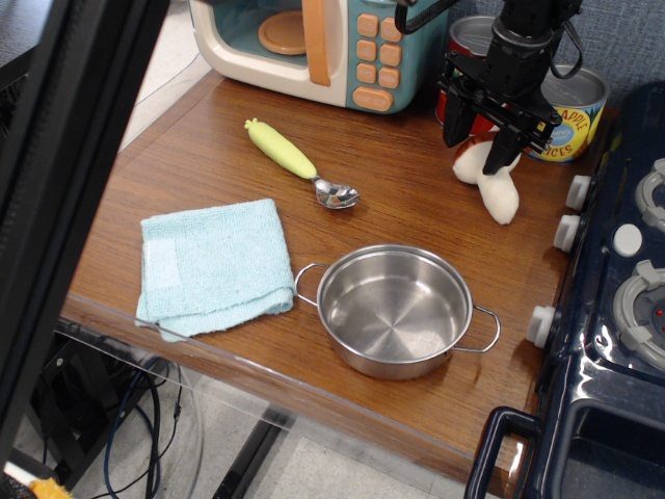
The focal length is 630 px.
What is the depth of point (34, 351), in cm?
18.1
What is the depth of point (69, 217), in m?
0.17
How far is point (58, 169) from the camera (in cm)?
16.2
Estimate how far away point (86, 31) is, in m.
0.15
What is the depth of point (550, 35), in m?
0.42
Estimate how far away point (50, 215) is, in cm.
16.6
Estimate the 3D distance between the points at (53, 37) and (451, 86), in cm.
36.3
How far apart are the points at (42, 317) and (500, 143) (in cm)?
36.7
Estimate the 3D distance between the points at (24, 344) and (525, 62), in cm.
36.4
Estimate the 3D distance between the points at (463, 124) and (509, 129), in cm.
5.6
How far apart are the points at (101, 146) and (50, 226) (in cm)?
2.5
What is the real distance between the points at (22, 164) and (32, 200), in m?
0.01
